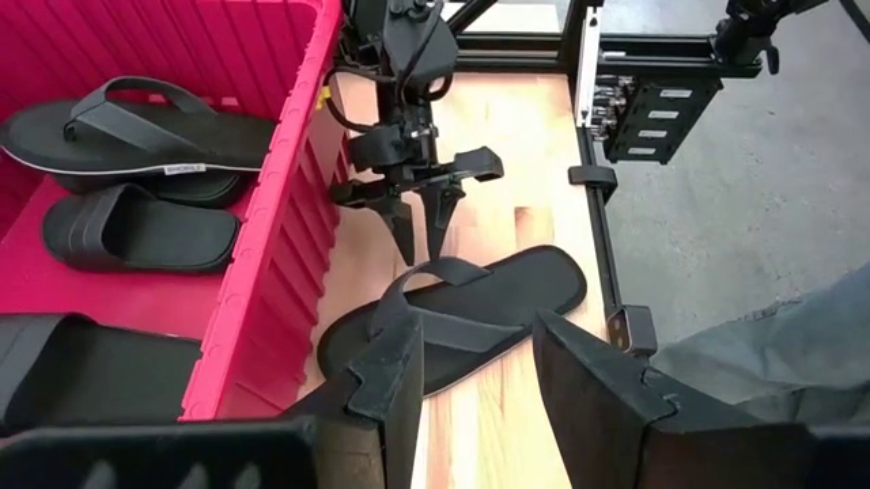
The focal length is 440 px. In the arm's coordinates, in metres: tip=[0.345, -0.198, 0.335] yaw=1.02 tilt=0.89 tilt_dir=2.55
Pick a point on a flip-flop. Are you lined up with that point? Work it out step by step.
Flip-flop: at (462, 319)
Spot straight below the gripper: (432, 461)
Gap right in the image ≈ 0.027 m
Gap up in the image ≈ 0.124 m
Image right, in the arm's axes = (cos(yaw), sin(yaw)) = (cos(1.02), sin(1.02)) = (0.523, 0.852)
Image up, in the arm's axes = (-sin(yaw), cos(yaw)) = (-0.852, 0.523)
Move = gap right × image right + gap up × image up = 0.027 × (0.523, 0.852) + 0.124 × (-0.852, 0.523) = (-0.092, 0.088) m
New position = tip + move = (0.345, -0.198) + (-0.092, 0.088) = (0.253, -0.110) m
Distance to move = √((-0.092)² + 0.088²) = 0.127 m
Lined up (within 0.02 m)? 0.127 ≥ 0.02, so no
